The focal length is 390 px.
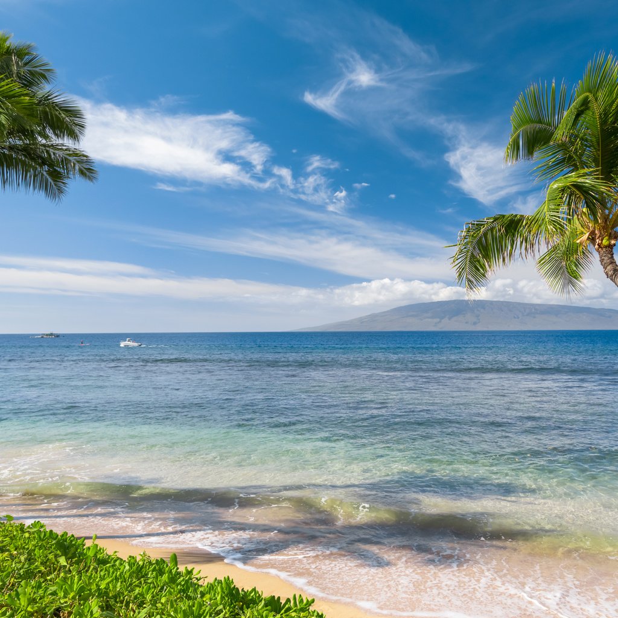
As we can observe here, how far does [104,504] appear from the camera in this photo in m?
9.15

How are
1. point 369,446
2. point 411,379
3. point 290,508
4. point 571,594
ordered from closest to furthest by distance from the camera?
point 571,594, point 290,508, point 369,446, point 411,379

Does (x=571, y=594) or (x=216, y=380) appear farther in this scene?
(x=216, y=380)

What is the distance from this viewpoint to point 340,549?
6906mm

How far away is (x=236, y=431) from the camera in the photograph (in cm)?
1666

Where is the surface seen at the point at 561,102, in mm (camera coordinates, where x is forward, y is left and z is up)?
(7152, -4631, 3779)

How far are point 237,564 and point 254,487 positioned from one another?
3.96 meters

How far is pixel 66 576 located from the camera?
3.42 meters

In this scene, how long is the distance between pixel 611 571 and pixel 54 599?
25.3ft

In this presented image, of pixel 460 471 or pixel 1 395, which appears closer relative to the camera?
pixel 460 471

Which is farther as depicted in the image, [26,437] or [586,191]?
[26,437]

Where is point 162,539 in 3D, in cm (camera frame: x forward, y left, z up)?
(726, 272, -429)

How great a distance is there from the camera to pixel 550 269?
7.84m

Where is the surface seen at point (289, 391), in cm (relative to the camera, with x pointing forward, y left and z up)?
(2792, 140, -594)

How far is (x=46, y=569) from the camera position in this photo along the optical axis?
3.60 meters

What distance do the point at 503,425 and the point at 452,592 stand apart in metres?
13.7

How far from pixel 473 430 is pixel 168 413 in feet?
49.6

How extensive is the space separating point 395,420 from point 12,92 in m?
17.5

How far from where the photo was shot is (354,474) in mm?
11305

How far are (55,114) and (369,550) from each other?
1246 centimetres

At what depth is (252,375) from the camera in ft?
130

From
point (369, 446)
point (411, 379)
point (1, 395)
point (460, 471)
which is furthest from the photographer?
point (411, 379)

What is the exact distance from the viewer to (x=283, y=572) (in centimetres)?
609
